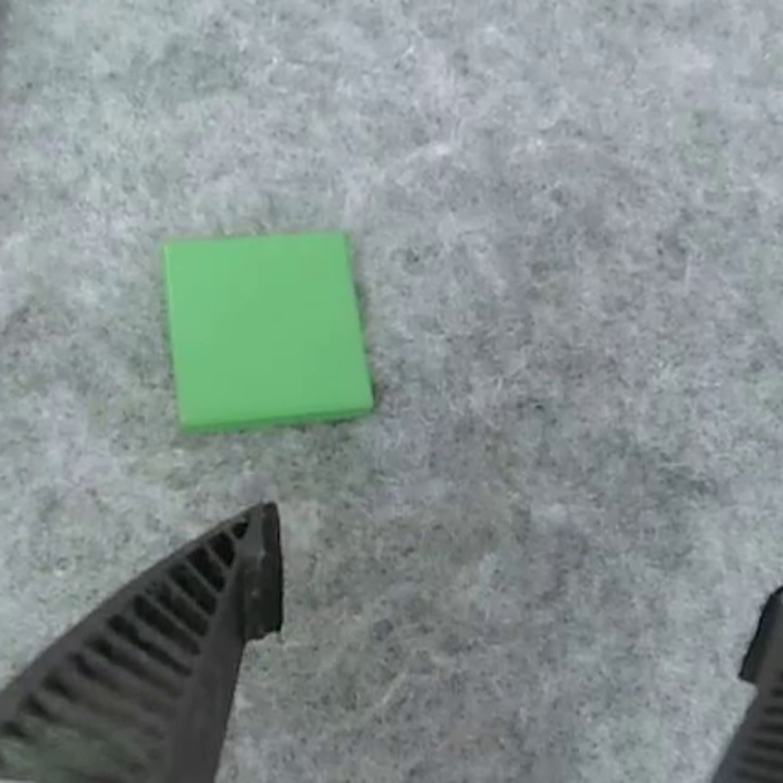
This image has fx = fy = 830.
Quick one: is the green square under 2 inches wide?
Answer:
Yes.
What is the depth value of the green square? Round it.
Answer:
6 inches.
